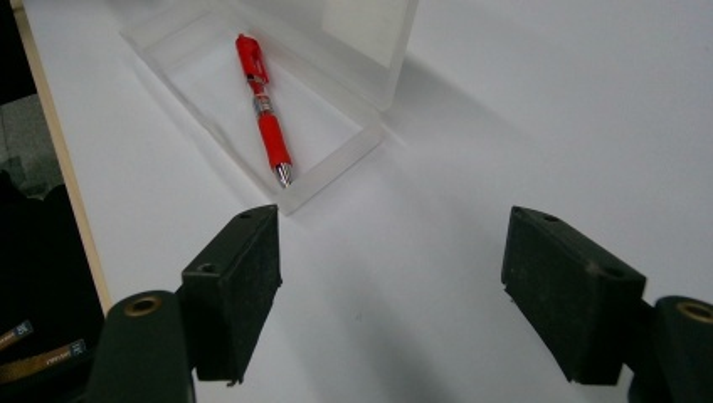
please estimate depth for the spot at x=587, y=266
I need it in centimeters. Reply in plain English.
The spot at x=587, y=266 lies at roughly 7.0cm from the camera.
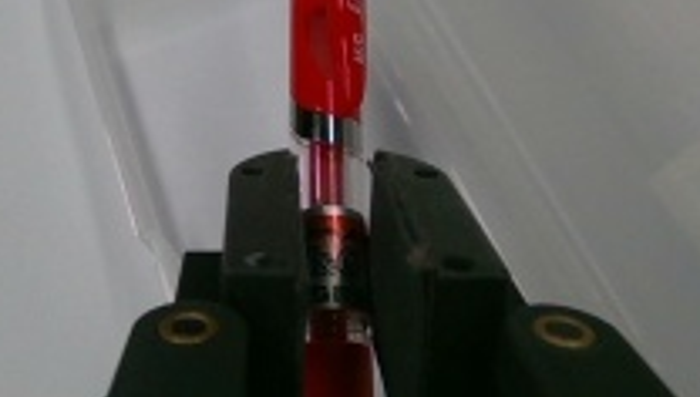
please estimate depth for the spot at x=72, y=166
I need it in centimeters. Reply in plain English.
The spot at x=72, y=166 lies at roughly 17.1cm from the camera.
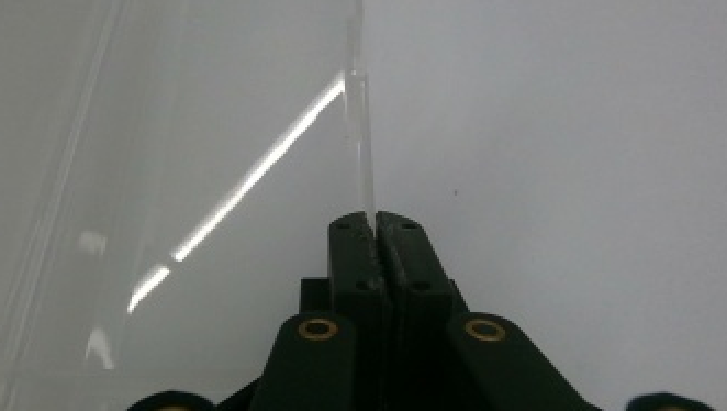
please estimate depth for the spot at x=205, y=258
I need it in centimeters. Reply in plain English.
The spot at x=205, y=258 lies at roughly 15.0cm from the camera.
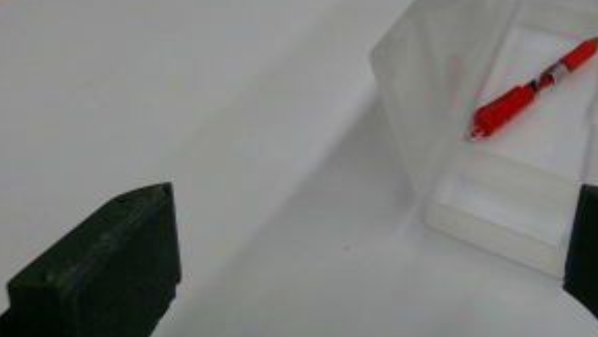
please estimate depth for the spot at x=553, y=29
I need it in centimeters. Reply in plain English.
The spot at x=553, y=29 lies at roughly 32.1cm from the camera.
